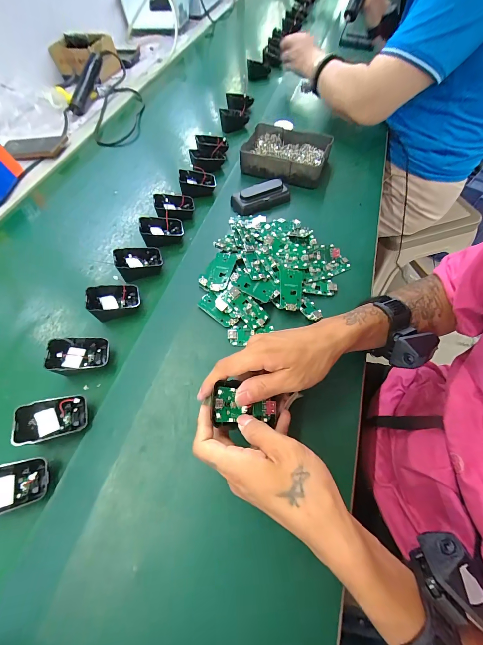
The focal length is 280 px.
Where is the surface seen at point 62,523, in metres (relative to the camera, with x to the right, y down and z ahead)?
(-0.180, 0.202, 0.282)

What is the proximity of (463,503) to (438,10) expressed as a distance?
79.7 centimetres

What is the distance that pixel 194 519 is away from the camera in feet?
0.92

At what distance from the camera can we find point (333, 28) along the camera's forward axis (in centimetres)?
105.8

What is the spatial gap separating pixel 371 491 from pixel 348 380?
7.06 inches

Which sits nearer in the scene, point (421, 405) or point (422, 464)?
point (422, 464)

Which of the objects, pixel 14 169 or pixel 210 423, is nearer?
pixel 210 423

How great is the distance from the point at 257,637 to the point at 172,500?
0.13 metres

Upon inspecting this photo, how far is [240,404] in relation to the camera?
10.66 inches

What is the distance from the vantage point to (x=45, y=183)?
2.102 ft

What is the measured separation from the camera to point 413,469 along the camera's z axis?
0.37 meters

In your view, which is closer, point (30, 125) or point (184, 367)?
point (184, 367)

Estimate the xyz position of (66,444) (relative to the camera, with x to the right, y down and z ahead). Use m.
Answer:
(-0.213, 0.148, 0.341)

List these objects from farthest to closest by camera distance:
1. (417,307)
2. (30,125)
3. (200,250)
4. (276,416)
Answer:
(30,125) > (200,250) > (417,307) > (276,416)

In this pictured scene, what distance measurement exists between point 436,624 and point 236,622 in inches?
6.06

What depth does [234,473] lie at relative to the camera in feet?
0.71

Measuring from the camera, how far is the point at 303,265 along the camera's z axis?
1.360ft

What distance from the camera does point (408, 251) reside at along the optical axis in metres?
0.84

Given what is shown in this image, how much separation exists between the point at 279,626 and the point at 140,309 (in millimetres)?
375

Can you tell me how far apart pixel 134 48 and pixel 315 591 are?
150.1cm

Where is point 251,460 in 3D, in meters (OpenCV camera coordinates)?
(0.008, 0.108, 0.219)

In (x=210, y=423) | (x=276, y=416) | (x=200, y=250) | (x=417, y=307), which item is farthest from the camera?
(x=200, y=250)

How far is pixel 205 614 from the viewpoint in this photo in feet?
0.79
